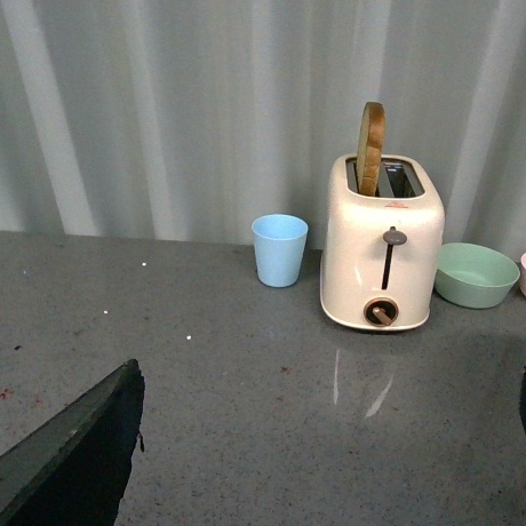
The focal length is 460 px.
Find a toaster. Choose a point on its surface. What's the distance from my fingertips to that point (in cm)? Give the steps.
Where the fingertips would meet: pixel (328, 377), depth ≈ 10.2 cm
Toaster: pixel (382, 237), depth ≈ 48.1 cm
Forward = object depth - fingertip depth = 48.1 - 10.2 = 37.9 cm
Right of the fingertips ≈ 9.0 cm
Down from the fingertips ≈ -6.7 cm
Total distance = √(forward² + right² + down²) = √(37.9² + 9.0² + (-6.7)²) = 39.5 cm
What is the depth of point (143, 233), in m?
0.787
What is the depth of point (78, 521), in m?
0.074
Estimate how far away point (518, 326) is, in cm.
58.1
